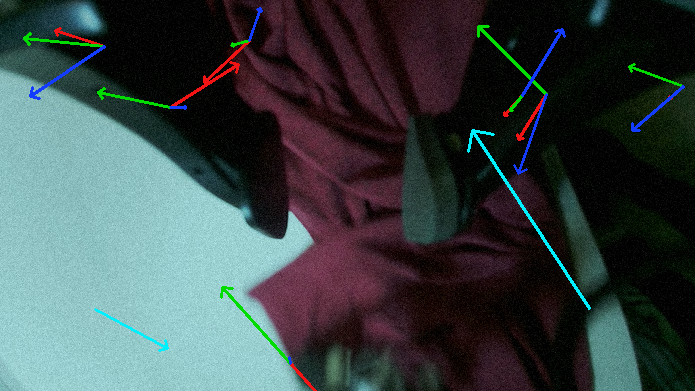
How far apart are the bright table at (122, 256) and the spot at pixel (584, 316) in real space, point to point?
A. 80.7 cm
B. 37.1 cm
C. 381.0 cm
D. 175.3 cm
B
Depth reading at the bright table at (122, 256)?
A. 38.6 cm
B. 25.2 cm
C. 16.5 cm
B
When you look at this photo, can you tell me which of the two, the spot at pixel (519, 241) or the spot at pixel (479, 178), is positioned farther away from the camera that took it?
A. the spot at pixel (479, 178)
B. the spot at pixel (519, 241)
B
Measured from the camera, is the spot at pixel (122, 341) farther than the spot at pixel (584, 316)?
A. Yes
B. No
A
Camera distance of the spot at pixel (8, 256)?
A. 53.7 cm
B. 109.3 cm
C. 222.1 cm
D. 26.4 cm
D
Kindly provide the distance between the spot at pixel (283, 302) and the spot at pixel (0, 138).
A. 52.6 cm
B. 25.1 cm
B
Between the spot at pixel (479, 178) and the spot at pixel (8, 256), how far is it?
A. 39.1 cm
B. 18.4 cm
A
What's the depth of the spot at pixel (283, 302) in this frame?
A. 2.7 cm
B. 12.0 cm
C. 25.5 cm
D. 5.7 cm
C
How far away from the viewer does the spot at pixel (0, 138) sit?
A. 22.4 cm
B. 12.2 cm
A
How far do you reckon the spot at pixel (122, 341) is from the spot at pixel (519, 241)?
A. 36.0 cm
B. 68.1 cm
A
